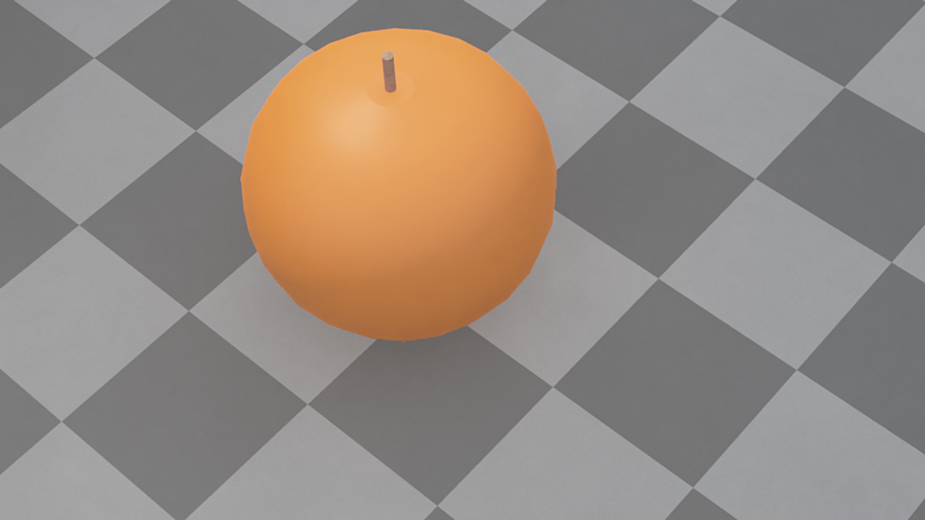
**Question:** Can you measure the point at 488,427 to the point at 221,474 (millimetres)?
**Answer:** I'd say 61 mm.

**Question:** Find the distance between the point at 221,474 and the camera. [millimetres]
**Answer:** Close to 367 mm.

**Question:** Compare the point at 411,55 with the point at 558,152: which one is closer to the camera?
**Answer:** The point at 411,55 is the nearer one.

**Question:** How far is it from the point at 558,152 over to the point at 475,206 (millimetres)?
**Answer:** The distance is about 82 mm.

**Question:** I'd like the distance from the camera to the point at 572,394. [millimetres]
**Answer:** That's 377 mm.

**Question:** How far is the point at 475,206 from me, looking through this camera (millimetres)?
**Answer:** Its depth is about 342 mm.

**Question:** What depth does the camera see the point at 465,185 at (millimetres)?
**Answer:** Around 341 mm.

